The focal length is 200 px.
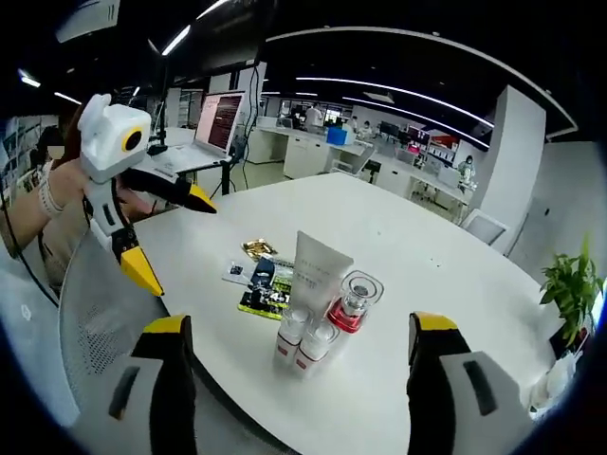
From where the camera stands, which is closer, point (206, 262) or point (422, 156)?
point (206, 262)

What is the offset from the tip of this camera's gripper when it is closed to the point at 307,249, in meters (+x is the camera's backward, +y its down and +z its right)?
(-0.062, -0.034, -0.005)

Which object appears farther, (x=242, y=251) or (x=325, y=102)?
(x=325, y=102)

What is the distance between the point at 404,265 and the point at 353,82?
5029mm

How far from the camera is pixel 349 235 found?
57.4 cm

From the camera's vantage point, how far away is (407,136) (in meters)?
3.836

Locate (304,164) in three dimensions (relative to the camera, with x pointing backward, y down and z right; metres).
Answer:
(-2.876, -0.940, 0.051)

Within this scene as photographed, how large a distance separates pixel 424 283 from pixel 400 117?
557.7 centimetres

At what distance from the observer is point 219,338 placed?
0.247m

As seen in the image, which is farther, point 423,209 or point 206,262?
point 423,209

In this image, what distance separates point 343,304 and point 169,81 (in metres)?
1.613

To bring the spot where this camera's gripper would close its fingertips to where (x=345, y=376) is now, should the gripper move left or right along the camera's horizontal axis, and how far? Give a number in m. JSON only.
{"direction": "right", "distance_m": 0.052}

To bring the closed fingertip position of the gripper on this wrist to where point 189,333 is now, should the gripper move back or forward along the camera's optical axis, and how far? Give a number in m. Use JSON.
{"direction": "back", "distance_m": 0.043}

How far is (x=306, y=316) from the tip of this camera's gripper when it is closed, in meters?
0.068

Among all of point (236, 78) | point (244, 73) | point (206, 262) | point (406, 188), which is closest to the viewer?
point (206, 262)

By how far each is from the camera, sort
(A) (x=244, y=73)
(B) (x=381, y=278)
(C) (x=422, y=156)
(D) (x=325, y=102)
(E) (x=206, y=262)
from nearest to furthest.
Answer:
(E) (x=206, y=262) < (B) (x=381, y=278) < (A) (x=244, y=73) < (C) (x=422, y=156) < (D) (x=325, y=102)

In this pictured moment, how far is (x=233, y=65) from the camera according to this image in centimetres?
39.3

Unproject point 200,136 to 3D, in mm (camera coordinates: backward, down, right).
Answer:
(-706, -388, -427)

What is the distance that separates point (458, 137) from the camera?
12.105ft

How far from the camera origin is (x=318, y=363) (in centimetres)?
19.0

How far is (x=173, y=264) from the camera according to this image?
0.348 metres

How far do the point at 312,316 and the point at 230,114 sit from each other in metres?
0.649

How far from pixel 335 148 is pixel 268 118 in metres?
1.612

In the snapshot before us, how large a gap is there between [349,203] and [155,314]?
2.460 feet

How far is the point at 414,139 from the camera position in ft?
12.313

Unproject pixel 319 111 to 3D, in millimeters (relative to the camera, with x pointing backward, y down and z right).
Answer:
(-4427, -2934, 445)

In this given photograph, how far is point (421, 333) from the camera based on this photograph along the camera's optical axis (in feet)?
0.248
